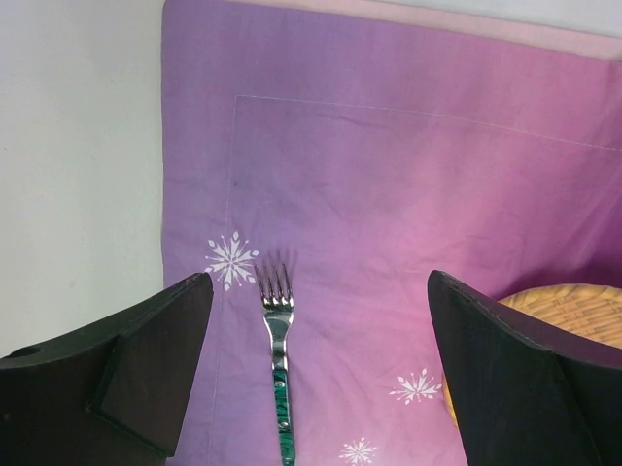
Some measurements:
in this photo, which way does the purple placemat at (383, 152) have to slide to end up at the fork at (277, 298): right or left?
left
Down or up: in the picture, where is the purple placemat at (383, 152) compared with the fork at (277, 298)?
up
